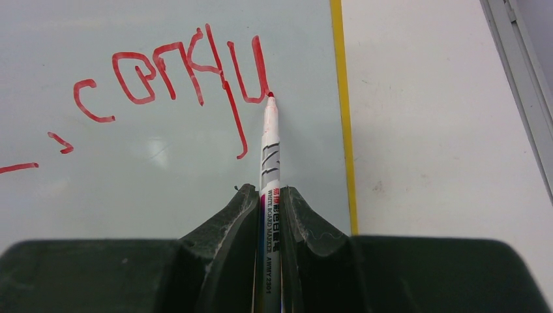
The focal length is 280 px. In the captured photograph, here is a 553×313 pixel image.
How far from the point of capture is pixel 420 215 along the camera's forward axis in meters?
0.294

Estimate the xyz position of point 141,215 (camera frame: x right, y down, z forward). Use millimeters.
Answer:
(-91, 41, 192)

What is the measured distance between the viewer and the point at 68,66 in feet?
0.463

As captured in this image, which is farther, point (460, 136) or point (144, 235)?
point (460, 136)

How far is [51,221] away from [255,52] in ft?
0.549

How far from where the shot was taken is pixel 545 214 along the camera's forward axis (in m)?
0.289

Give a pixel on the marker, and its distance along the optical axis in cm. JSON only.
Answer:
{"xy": [269, 144], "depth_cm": 14.2}

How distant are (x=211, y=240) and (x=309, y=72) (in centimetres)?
12.3

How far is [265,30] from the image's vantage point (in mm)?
152

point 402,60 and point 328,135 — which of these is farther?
point 402,60

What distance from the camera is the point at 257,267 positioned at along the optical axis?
10.9 centimetres

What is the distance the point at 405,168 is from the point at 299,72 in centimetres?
20.6

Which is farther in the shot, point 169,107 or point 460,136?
point 460,136

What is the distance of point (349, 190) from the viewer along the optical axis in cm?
21.6

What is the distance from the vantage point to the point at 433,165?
0.312 meters

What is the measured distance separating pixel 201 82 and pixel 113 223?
115mm

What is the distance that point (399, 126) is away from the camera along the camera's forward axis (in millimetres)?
330

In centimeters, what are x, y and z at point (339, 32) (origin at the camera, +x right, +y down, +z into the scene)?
(3.7, -7.0, 15.9)
